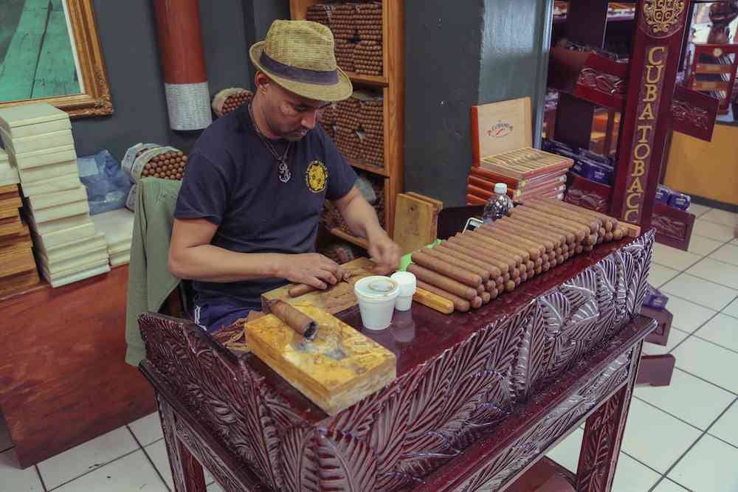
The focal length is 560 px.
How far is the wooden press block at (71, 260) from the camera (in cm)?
249.6
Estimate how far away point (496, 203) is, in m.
2.100
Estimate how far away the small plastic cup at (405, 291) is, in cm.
138.5
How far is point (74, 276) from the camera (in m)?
2.516
